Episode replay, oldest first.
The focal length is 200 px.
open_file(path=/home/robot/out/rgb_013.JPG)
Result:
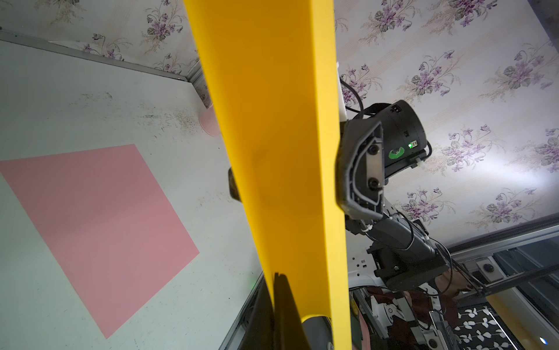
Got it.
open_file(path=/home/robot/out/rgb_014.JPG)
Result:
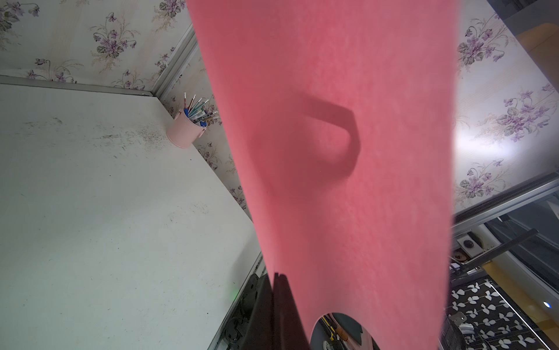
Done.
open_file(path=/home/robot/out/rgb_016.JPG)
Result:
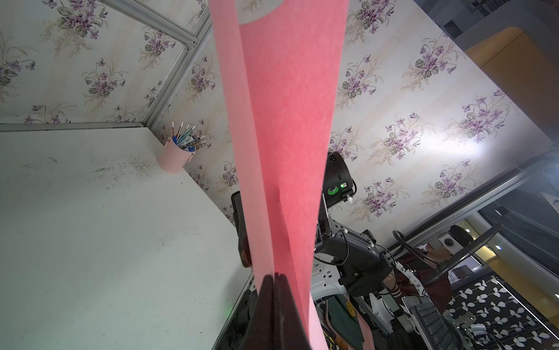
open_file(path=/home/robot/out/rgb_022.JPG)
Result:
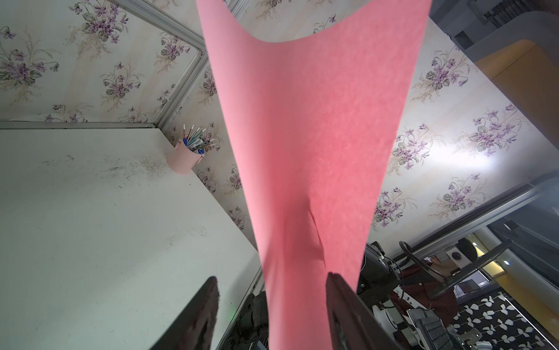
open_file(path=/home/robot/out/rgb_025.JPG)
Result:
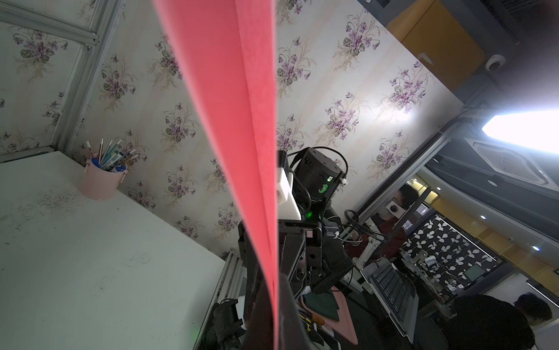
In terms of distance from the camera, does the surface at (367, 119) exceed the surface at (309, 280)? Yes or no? Yes.
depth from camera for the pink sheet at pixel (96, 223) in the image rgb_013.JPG 35.3cm.
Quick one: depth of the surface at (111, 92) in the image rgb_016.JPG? 66.3cm.
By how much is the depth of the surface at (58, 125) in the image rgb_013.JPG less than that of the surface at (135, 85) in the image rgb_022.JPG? 31.2cm.
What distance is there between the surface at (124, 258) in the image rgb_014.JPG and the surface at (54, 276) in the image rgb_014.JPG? 10.1cm.
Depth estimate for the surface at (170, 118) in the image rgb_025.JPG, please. 70.0cm.
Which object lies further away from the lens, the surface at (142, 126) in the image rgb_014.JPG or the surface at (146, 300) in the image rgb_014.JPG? The surface at (142, 126) in the image rgb_014.JPG.
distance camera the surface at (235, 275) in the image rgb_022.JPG 68.1cm.
